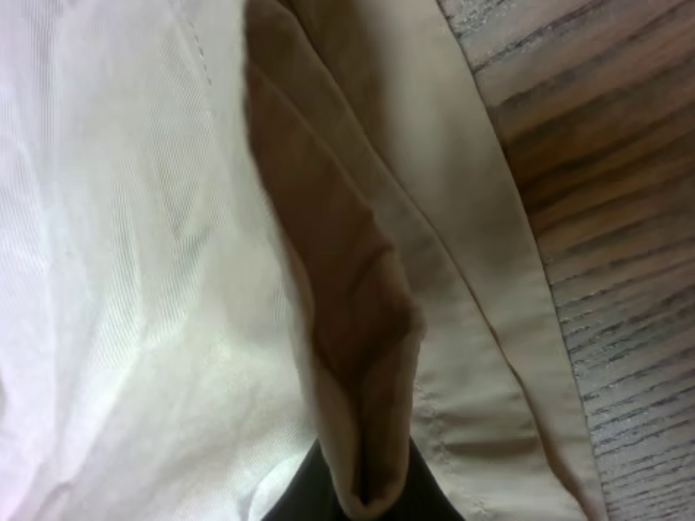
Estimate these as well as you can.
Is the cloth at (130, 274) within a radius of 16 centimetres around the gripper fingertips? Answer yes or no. yes
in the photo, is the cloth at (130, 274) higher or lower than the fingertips higher
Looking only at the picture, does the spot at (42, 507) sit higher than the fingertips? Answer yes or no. no
